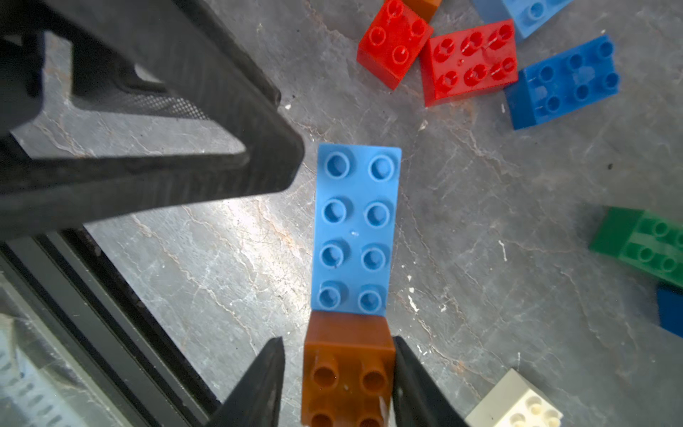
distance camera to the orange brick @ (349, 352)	79 millimeters.
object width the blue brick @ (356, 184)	31 millimeters.
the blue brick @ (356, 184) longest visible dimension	61 millimeters.
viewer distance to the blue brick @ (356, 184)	89 millimeters.
